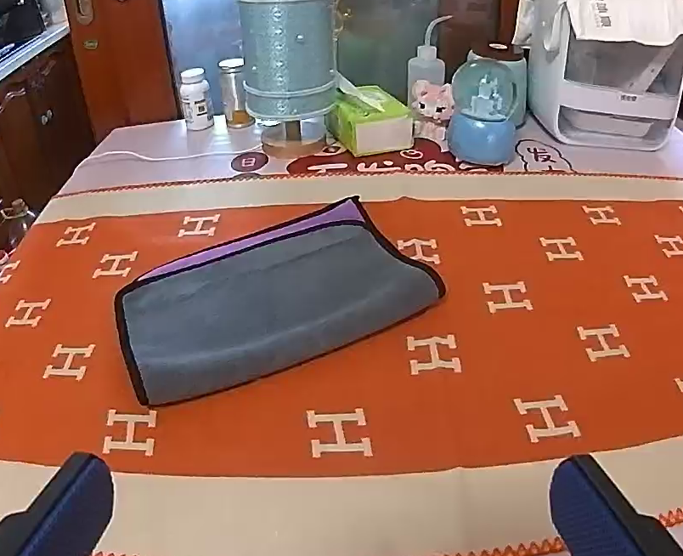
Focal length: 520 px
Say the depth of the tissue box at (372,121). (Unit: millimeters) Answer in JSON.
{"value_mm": 734}
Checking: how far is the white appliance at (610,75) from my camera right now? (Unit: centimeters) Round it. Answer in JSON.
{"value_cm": 72}
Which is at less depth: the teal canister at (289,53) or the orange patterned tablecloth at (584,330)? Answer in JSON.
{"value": "orange patterned tablecloth"}
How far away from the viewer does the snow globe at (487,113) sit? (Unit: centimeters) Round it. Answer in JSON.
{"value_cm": 70}
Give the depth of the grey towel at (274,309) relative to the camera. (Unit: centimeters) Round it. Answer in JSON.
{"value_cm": 49}
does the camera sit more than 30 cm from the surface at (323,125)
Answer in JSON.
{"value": true}
